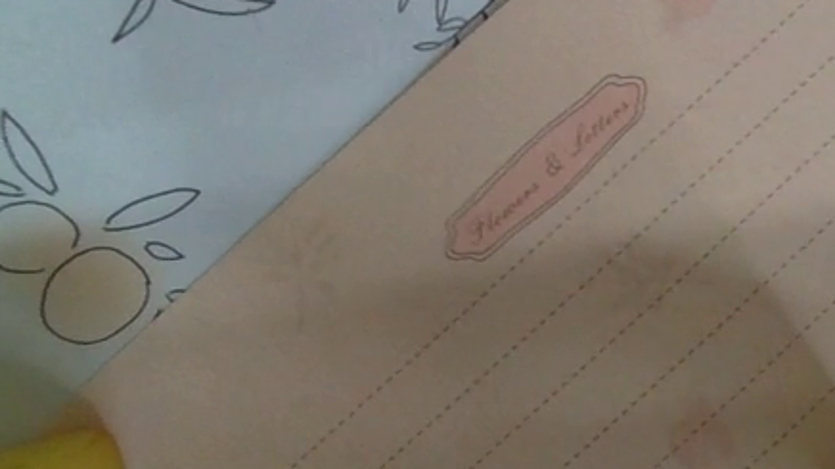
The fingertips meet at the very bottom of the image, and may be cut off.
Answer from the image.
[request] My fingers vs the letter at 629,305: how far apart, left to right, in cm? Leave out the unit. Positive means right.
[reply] +1.9
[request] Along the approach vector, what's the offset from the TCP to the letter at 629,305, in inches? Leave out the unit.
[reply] 0.7
